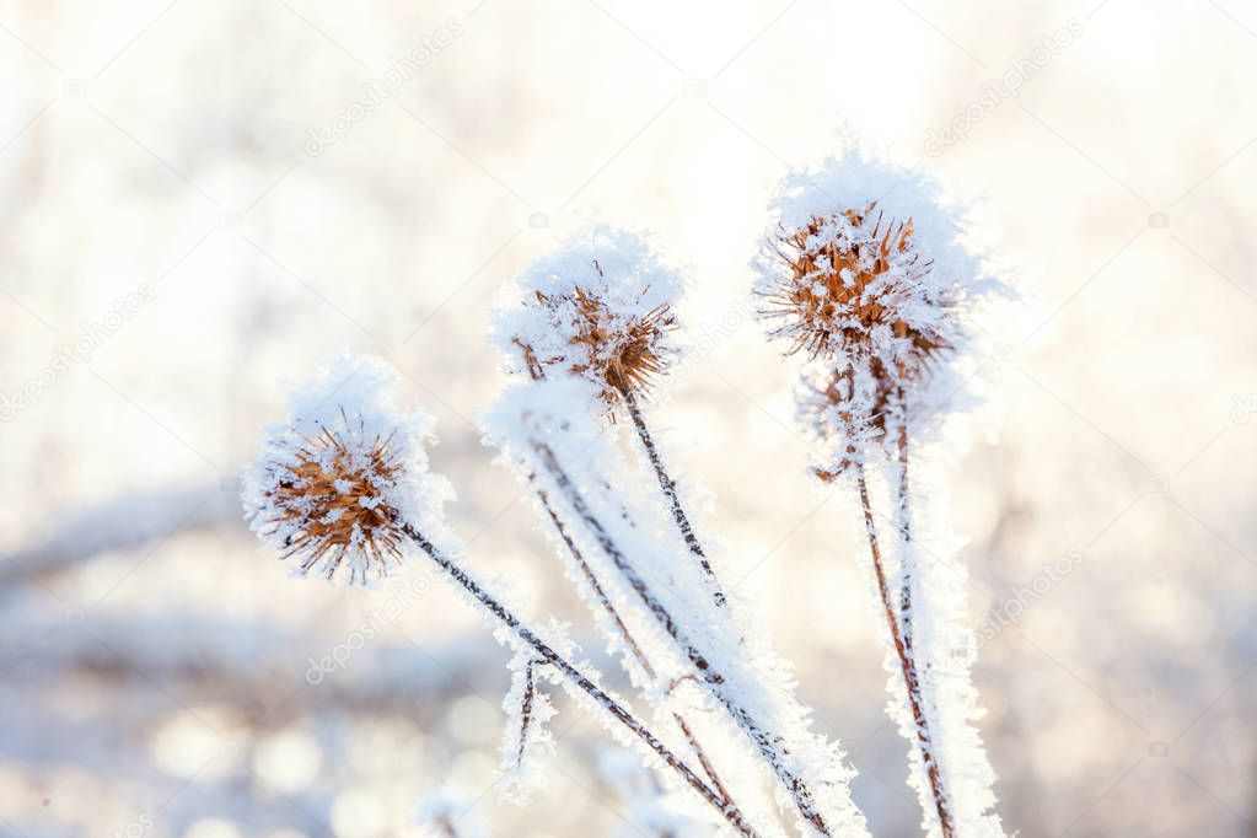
* **the brown seed head at pixel (845, 283) depth estimate:** 13.1 cm.
* **depth at the surface at (293, 540):** 13.3 cm.
* **the surface at (533, 710) depth value:** 14.0 cm.
* **point-to-point distance the surface at (533, 710)–the brown seed head at pixel (845, 283):** 8.0 cm.
* **distance camera to the surface at (375, 532):** 13.5 cm.
* **measured depth of the surface at (622, 259):** 14.6 cm.
* **Euclidean distance the surface at (622, 259) to the surface at (375, 532):** 5.7 cm.
